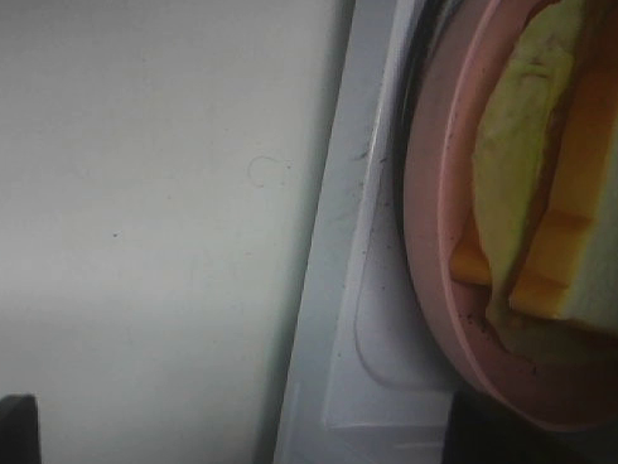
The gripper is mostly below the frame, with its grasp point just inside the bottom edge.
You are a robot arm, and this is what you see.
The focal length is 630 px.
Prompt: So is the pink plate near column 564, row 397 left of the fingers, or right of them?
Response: right

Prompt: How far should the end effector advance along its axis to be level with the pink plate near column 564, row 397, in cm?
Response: around 12.8 cm

